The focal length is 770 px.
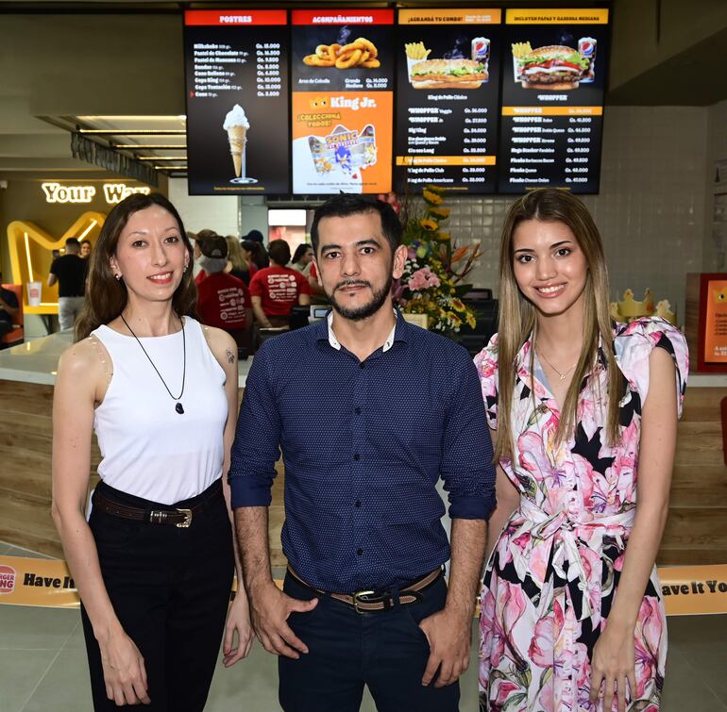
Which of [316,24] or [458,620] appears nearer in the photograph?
[458,620]

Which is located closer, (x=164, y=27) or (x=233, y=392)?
(x=233, y=392)

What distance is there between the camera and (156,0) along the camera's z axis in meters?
5.00

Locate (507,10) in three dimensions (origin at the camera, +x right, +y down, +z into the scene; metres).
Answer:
(0.89, -2.13, 4.73)

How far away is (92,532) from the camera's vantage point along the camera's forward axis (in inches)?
64.7

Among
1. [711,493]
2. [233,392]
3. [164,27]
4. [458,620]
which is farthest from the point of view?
[164,27]

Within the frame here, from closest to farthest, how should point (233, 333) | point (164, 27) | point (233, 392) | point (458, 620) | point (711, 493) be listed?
1. point (458, 620)
2. point (233, 392)
3. point (711, 493)
4. point (233, 333)
5. point (164, 27)

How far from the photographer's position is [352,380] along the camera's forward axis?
1.57 metres

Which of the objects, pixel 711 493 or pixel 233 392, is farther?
pixel 711 493

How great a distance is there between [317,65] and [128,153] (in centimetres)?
519

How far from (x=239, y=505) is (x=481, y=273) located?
4441mm

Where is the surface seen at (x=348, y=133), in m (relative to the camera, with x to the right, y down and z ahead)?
(-0.09, -1.43, 4.93)

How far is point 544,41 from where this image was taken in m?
4.81

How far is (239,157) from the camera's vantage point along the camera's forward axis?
16.4ft

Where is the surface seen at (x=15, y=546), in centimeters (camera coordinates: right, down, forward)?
(-188, 103, 414)

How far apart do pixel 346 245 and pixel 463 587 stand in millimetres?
728

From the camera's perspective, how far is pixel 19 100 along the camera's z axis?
19.3 feet

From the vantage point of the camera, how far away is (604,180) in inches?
226

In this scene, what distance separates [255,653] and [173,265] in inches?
77.0

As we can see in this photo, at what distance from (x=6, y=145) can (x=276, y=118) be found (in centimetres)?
779

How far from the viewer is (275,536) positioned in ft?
12.5

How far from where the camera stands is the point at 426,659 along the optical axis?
1.55 metres

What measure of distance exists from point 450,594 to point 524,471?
0.30m
